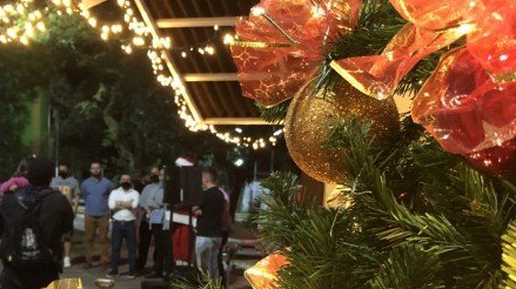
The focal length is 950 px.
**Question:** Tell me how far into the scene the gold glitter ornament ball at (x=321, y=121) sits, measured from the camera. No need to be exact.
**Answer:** roughly 73cm

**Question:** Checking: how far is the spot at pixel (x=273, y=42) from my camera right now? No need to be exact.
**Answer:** roughly 73cm

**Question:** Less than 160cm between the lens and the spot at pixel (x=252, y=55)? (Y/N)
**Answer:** Y

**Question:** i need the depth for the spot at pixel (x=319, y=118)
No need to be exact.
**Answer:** roughly 73cm

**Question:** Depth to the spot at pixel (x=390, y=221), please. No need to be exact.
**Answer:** roughly 67cm

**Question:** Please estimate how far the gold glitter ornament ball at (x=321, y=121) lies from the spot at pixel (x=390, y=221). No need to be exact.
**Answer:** roughly 11cm

